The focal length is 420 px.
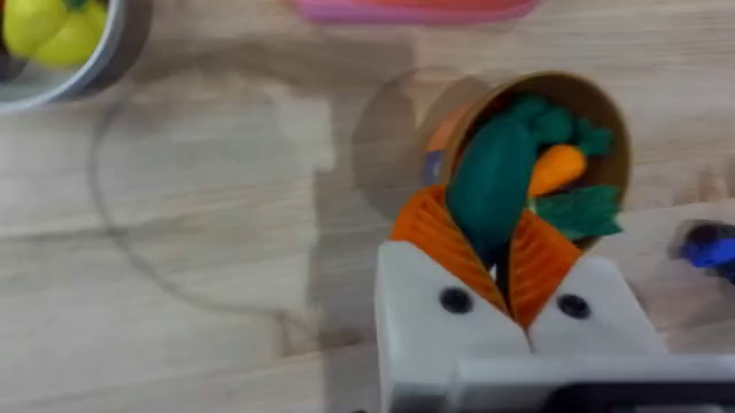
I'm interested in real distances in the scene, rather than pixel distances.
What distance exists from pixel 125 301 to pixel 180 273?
1.93 inches

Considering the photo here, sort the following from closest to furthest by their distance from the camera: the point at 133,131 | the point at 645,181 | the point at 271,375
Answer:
the point at 133,131, the point at 271,375, the point at 645,181

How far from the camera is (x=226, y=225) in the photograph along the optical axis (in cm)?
35.7

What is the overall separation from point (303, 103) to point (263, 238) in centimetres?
12.1

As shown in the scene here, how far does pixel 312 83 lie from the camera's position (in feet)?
1.183

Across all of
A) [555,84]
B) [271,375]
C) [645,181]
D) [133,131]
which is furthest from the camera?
[645,181]

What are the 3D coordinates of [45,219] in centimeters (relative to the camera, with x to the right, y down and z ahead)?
(-25.5, 0.7, 33.4)

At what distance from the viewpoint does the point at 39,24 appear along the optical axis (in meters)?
0.267

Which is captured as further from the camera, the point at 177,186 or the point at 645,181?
the point at 645,181

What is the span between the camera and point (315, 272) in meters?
0.372

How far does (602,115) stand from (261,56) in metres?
0.275

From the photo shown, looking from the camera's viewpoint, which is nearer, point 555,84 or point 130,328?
point 555,84

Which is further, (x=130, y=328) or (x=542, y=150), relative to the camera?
(x=130, y=328)

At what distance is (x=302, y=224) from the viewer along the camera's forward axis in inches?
14.46

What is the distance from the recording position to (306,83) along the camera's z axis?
0.360 m

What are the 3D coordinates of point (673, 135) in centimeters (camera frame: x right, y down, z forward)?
(31.0, -7.5, 42.0)

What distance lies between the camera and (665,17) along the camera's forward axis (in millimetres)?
408

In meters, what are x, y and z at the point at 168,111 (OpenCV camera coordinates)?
(-0.161, -0.082, 0.344)

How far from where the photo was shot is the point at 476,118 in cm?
31.4

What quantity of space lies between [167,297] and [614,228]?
349mm

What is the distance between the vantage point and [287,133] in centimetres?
36.0

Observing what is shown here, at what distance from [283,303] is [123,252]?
5.42 inches

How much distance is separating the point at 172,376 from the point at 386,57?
1.089 ft
